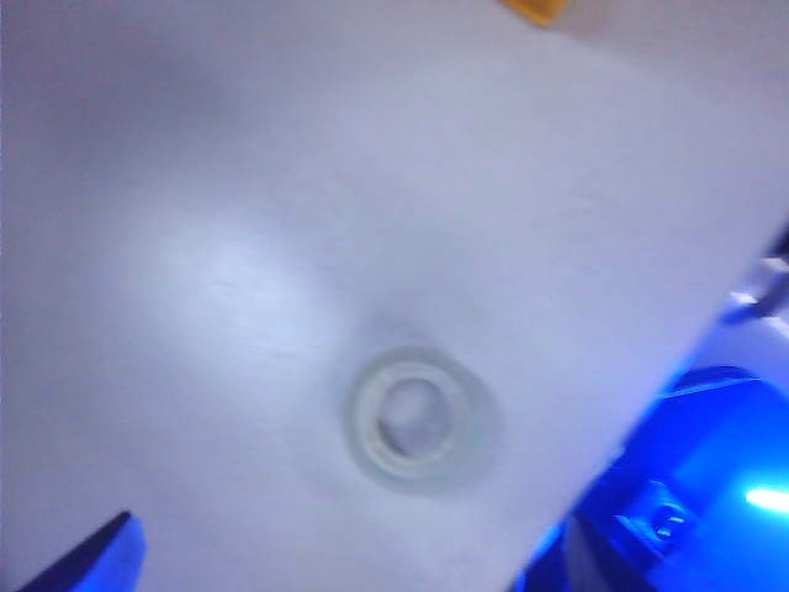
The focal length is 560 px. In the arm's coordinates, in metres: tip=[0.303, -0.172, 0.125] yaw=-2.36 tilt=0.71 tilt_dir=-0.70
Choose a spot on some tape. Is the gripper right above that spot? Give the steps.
Tape: at (413, 421)
Where the gripper would land: (397, 465)
Error right in the image: about 0.005 m
Error up in the image: about 0.015 m
Image right, in the arm's axes = (cos(yaw), sin(yaw)) = (cos(-2.36), sin(-2.36)) = (-0.710, -0.704)
Image up, in the arm's axes = (-sin(yaw), cos(yaw)) = (0.704, -0.710)
Move = error right * image right + error up * image up = 0.005 * (-0.710, -0.704) + 0.015 * (0.704, -0.710) = (0.007, -0.014) m
New position = tip + move = (0.303, -0.172) + (0.007, -0.014) = (0.310, -0.186) m
Length of the move = sqrt(0.007^2 + (-0.014)^2) = 0.016 m
Lined up (within 0.02 m)? 0.016 < 0.02, so yes
